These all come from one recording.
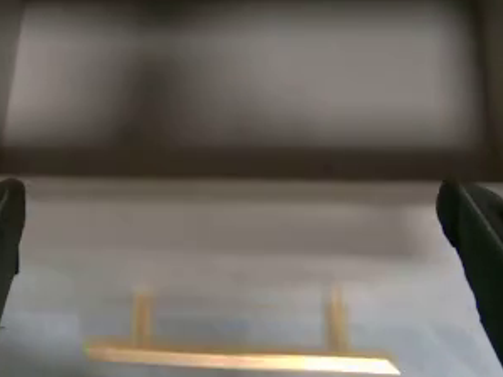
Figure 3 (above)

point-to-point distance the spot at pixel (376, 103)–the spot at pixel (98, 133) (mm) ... 189
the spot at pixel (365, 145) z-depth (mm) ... 372
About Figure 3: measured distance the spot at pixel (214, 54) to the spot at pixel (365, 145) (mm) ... 121
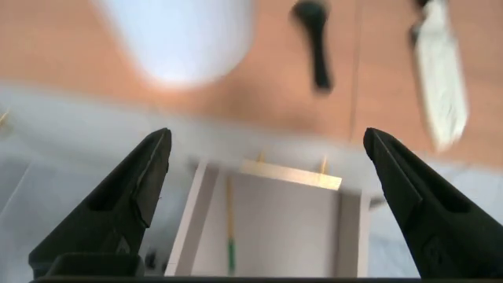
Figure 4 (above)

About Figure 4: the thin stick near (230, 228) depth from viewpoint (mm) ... 620
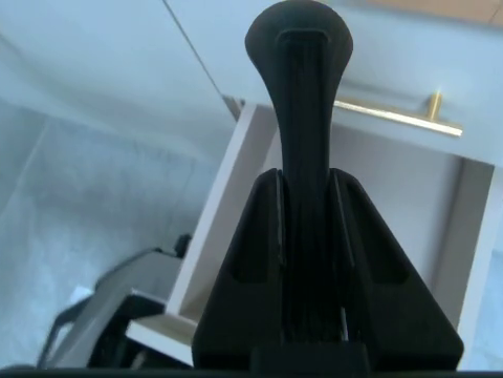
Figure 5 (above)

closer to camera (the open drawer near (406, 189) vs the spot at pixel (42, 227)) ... open drawer near (406, 189)
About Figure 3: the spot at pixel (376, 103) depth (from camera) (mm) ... 378
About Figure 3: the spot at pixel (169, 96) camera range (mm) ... 380
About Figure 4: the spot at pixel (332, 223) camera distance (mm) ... 612
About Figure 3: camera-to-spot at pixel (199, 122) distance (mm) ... 377
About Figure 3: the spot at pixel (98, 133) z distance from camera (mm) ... 375
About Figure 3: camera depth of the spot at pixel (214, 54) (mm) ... 386
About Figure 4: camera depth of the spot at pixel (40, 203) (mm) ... 1016
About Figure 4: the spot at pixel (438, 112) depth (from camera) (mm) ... 258
